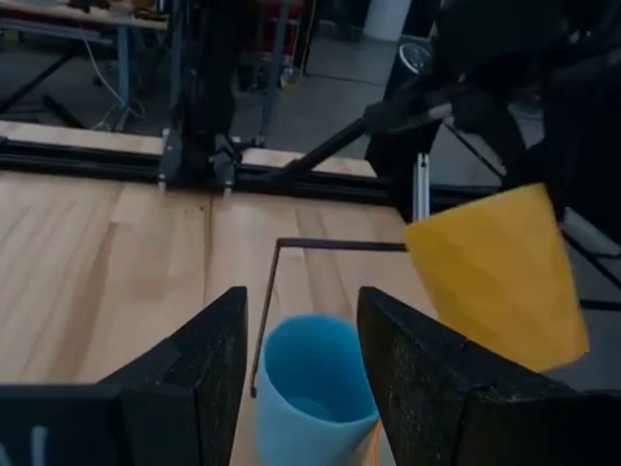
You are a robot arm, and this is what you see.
(1) what's the forward distance to the light blue mug from the fingertips along the approach axis
Measure in m.
Solution: About 0.192m along the axis.
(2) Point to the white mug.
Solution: I can't spot any white mug.
